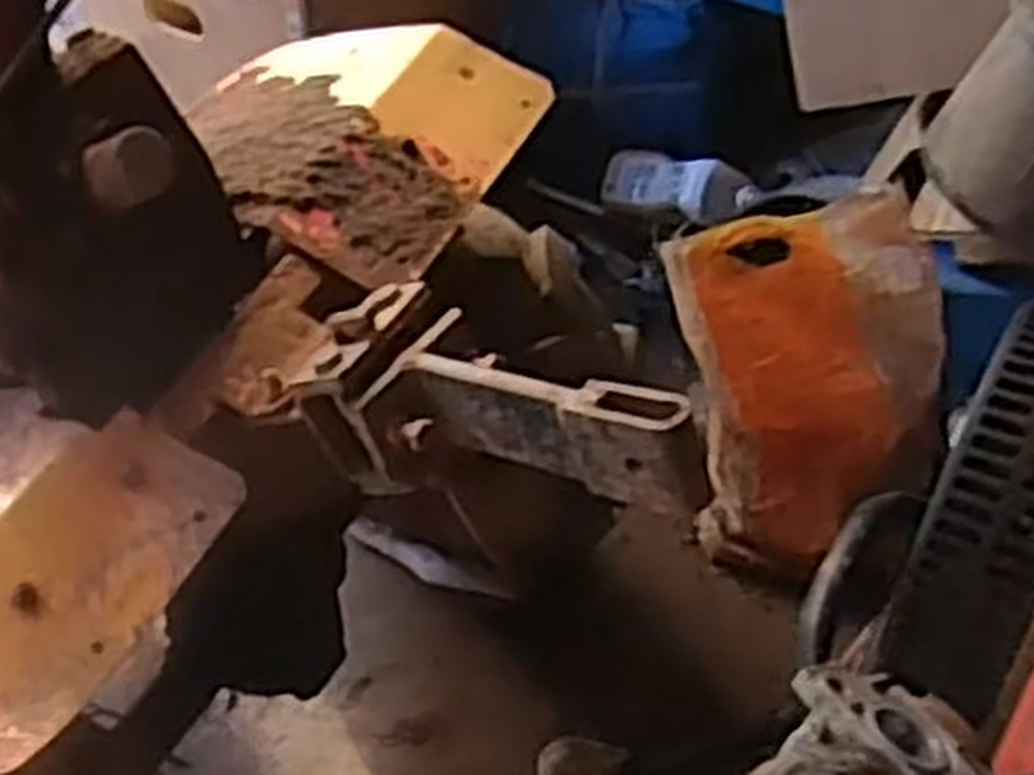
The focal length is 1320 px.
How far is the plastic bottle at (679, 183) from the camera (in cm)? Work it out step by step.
Edge pixels: (602, 179), (757, 198)
Physical size ≈ 19.0 cm
Apparent size = √((757 - 602)² + (198 - 179)²) = 156 px
Depth = focal length · physical size / apparent size = 1320 · 19.0 / 156 = 160.8 cm
